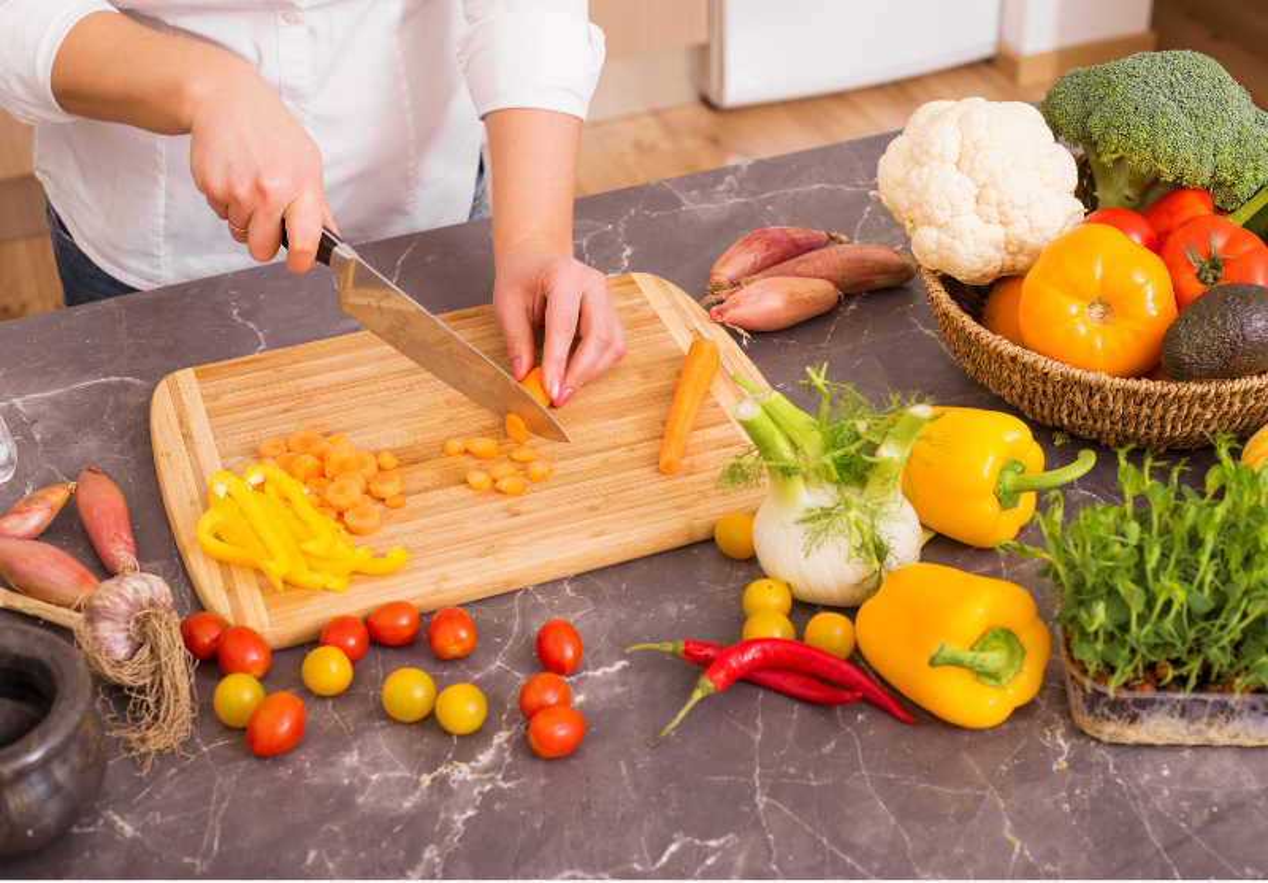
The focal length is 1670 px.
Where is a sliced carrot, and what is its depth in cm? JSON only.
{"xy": [688, 400], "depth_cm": 122.2}
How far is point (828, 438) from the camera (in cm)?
105.8
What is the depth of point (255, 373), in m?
1.287
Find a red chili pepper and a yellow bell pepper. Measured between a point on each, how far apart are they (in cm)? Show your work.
Red chili pepper: at (783, 660), depth ≈ 103.0 cm
Yellow bell pepper: at (980, 474), depth ≈ 108.3 cm
Gap in the image plane ≈ 17.4 cm
Depth gap = 108.3 − 103.0 = 5.3 cm
Total distance = √(gap in the image plane² + depth gap²) = √(17.4² + 5.3²) = 18.2 cm
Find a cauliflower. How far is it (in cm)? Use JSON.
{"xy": [978, 187], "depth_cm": 119.8}
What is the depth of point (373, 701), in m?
1.049
